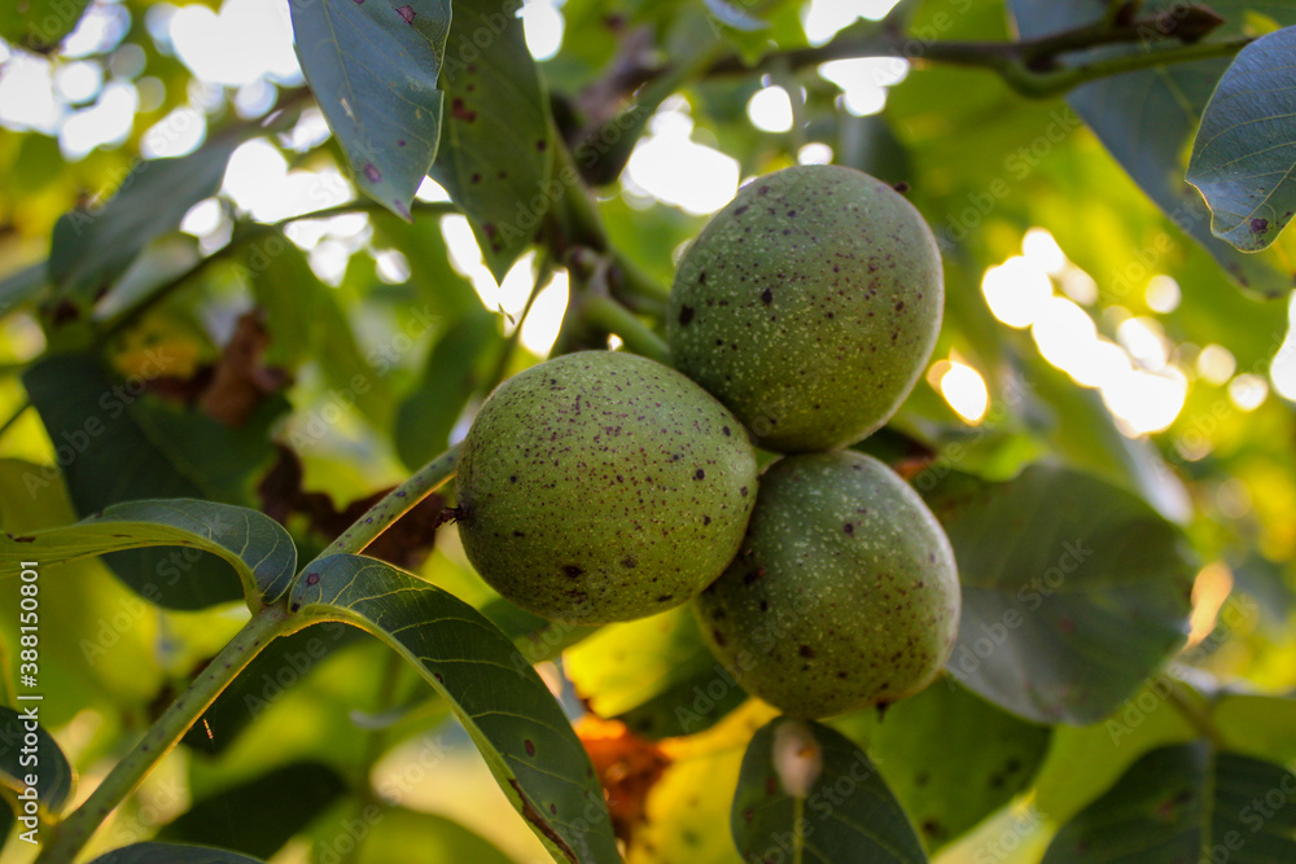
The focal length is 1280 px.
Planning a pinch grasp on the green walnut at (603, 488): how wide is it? Probably around 42 mm.
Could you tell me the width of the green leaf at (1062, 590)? It measures about 54 mm.
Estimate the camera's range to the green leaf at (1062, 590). Somewhere near 265 mm.
